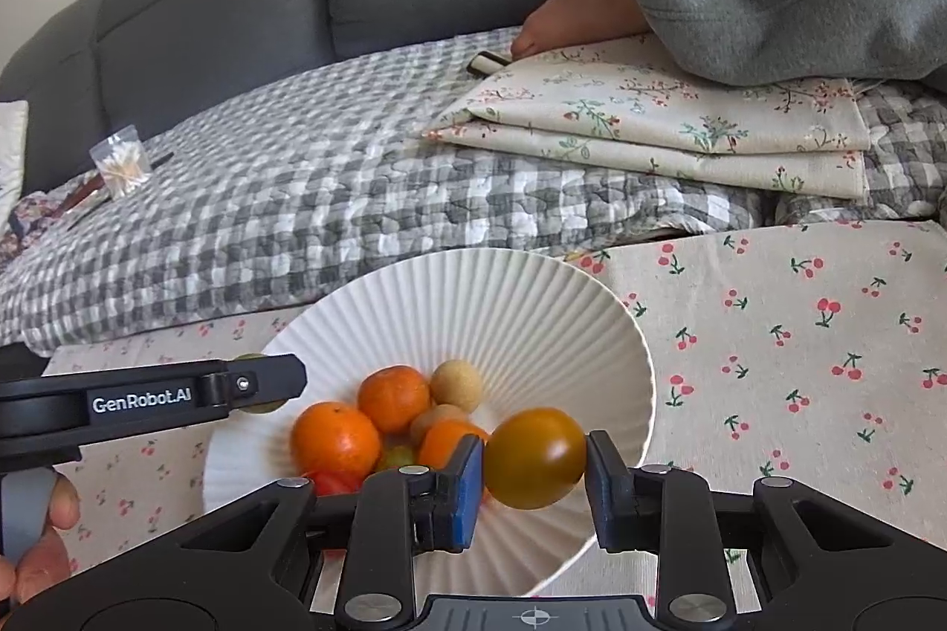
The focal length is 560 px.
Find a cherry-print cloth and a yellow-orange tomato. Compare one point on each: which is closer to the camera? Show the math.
Cherry-print cloth: at (852, 360), depth ≈ 23.5 cm
Yellow-orange tomato: at (534, 461), depth ≈ 13.3 cm
Depths: 13.3 < 23.5
Closer to the camera: yellow-orange tomato
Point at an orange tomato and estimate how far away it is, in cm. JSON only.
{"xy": [393, 397], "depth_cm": 25.6}
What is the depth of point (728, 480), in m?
0.219
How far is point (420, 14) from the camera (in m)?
0.719
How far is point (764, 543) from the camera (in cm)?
7.8
